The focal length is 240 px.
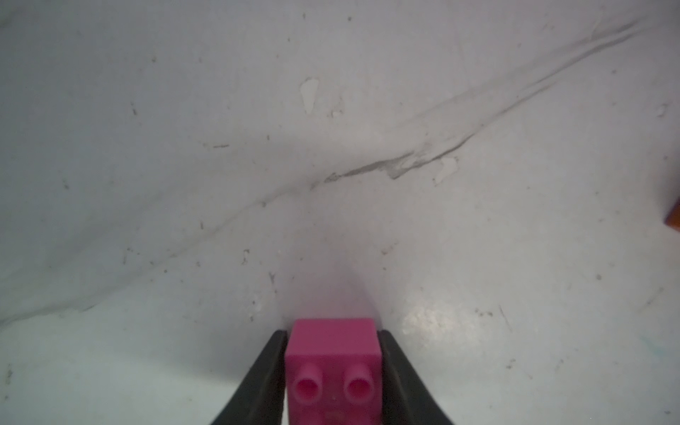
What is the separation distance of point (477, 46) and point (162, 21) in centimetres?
10.7

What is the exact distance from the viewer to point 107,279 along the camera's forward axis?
94 millimetres

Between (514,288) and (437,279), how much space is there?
30mm

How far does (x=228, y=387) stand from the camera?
0.100 m

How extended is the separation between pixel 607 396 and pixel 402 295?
9.4 cm

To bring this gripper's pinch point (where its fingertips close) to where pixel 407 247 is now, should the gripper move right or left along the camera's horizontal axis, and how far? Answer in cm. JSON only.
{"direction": "right", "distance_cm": 2.7}

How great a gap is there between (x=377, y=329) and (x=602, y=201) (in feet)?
0.309

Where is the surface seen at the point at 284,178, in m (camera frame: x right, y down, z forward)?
(-0.019, -0.011, 0.088)

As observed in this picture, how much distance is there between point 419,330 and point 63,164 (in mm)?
147

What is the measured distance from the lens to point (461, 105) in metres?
0.083

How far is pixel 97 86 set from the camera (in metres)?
0.084

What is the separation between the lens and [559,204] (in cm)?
8.7

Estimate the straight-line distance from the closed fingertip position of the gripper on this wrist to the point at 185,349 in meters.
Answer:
0.062

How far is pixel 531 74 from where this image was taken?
8.1cm

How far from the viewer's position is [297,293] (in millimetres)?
94

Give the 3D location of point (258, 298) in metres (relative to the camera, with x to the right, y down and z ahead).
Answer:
(-0.030, 0.033, 0.094)

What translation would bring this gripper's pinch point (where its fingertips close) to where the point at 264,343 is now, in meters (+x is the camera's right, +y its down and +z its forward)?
(-0.029, 0.000, 0.002)

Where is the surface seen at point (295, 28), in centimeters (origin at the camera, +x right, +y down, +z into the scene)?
(-1.4, -5.7, 8.1)

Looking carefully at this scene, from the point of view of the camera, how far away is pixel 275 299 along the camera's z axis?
0.094 metres

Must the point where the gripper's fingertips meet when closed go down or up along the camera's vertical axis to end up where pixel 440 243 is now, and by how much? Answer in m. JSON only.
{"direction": "up", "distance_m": 0.038}

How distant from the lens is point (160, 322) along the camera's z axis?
0.096m

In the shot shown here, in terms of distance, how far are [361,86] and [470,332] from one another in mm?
97
